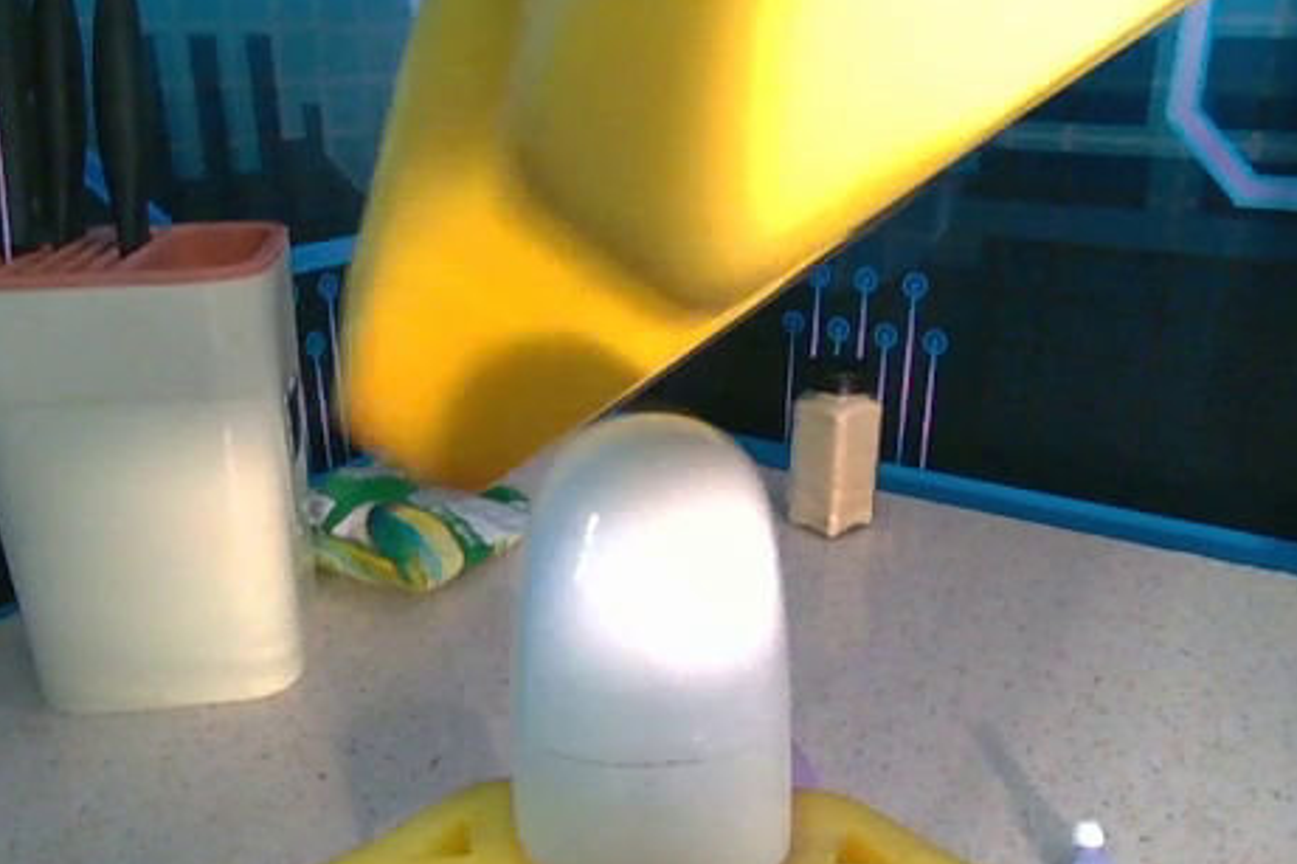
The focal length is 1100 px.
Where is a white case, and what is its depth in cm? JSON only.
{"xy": [645, 693], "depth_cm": 6.9}
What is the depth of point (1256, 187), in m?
0.645
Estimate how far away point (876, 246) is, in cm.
78.1
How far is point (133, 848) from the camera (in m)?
0.415
